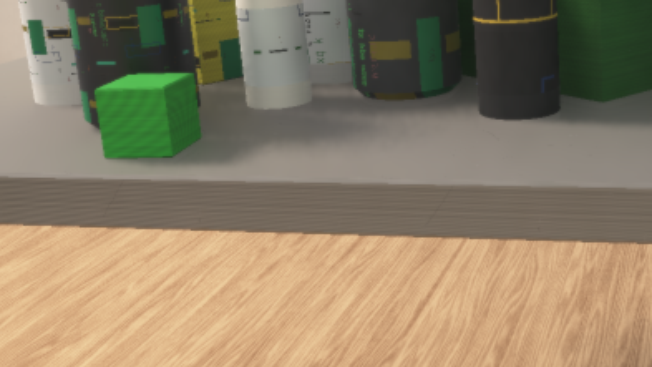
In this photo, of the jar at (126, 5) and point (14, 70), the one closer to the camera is the jar at (126, 5).
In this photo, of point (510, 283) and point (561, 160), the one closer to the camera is point (561, 160).
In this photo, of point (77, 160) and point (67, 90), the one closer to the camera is point (77, 160).
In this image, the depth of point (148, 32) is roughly 60.2 centimeters.
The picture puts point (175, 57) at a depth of 61.6 centimeters.
